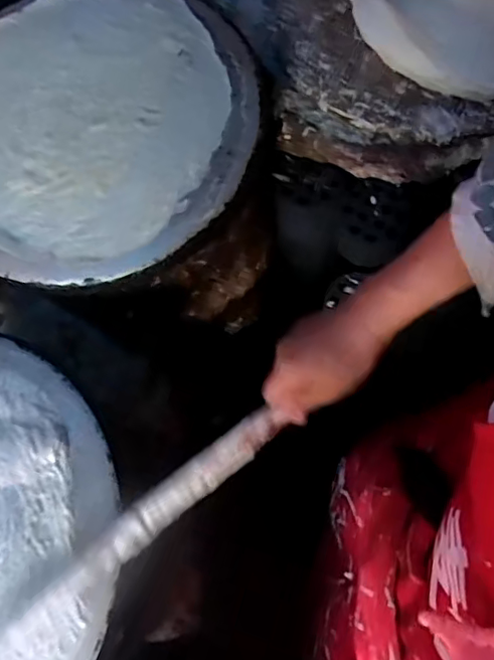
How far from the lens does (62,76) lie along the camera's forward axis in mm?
595

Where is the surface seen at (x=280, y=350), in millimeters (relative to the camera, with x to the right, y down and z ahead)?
(29, 15, 494)

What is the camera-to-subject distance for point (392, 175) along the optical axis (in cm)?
69.8

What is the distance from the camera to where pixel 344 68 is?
0.650 m

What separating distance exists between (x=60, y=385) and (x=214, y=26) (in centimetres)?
41.6

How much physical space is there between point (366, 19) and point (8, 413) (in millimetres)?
556

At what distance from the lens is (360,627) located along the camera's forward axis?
0.511 metres

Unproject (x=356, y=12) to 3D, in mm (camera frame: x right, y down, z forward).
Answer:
(126, -367, 608)

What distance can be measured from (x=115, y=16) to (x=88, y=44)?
0.152ft

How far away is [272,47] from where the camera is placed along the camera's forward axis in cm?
67.9

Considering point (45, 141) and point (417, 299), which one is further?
point (45, 141)

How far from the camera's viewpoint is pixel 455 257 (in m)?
0.411

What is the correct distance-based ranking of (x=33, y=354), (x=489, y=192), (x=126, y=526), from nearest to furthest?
(x=489, y=192), (x=126, y=526), (x=33, y=354)

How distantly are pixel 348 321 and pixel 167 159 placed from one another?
0.256 m

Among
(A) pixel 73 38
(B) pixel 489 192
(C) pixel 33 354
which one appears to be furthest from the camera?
(A) pixel 73 38

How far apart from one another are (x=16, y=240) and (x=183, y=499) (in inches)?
11.69

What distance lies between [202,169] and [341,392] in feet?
0.849

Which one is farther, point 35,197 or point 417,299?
point 35,197

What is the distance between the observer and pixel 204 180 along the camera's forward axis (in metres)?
0.558

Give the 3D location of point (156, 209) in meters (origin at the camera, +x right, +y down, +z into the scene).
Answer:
(-0.090, -0.121, 0.561)

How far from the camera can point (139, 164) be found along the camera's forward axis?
22.28 inches

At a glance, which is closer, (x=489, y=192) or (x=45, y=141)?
(x=489, y=192)

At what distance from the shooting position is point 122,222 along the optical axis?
1.842 feet
